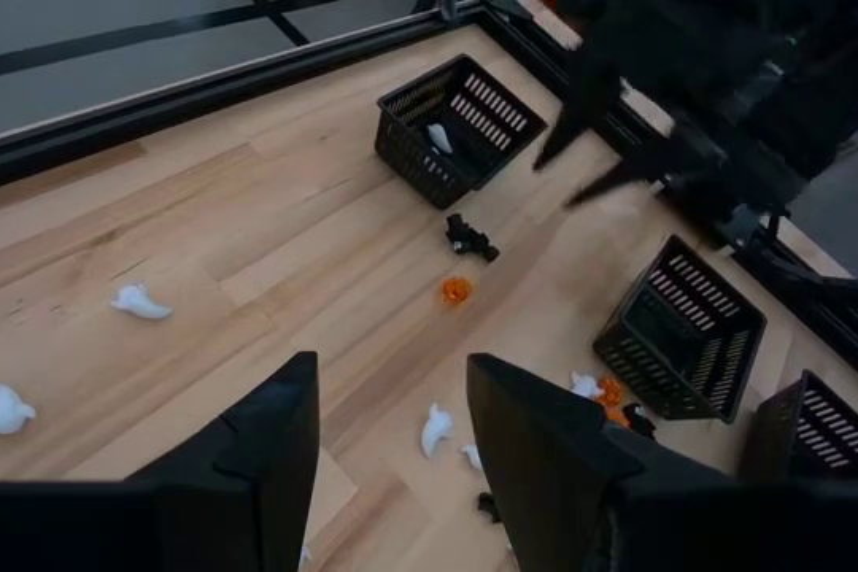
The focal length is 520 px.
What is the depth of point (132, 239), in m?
0.344
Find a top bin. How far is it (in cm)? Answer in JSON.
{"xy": [456, 97], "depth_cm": 53.1}
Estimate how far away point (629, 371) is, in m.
0.422
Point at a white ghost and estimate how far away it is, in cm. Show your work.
Pixel: (8, 410)
Opposite edges: (8, 432), (10, 388)
Size in pixels = √((10 − 8)² + (432 − 388)²) = 44 px
Actual size ≈ 2.3 cm
Distance from the camera = focal length × actual size / size in pixels = 520 × 2.3 / 44 = 27.2 cm
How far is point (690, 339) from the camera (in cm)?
50.1
